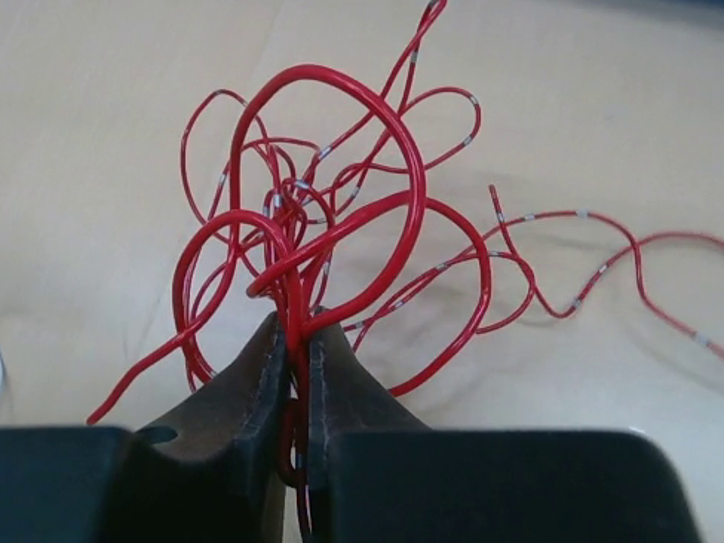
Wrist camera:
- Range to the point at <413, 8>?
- I'd say 0.233 meters.
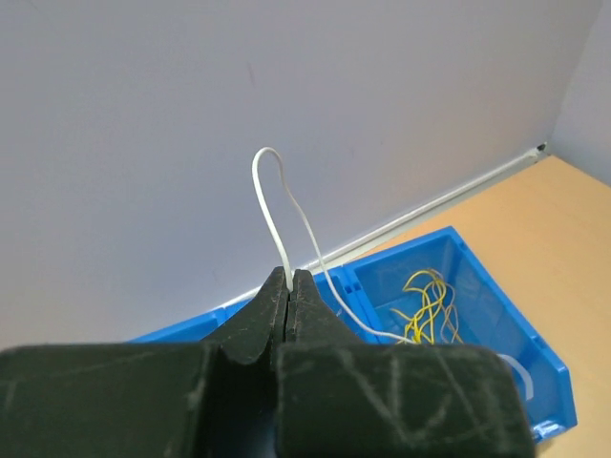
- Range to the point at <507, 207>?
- I'd say 0.628 meters.
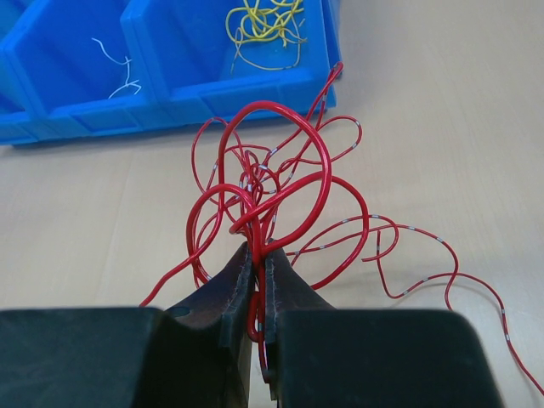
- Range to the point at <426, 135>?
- I'd say 0.261 meters.
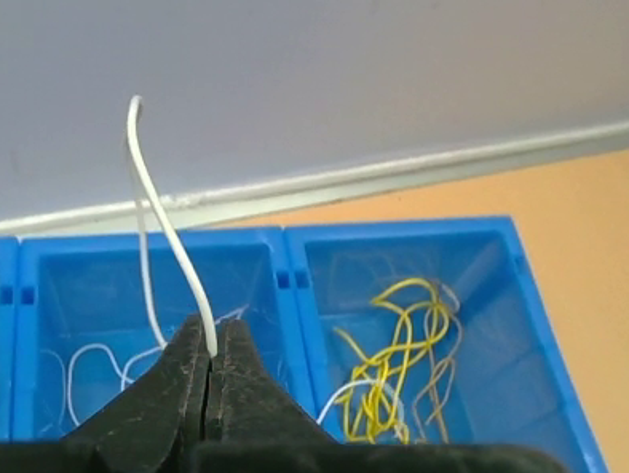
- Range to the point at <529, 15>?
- I'd say 0.480 meters.
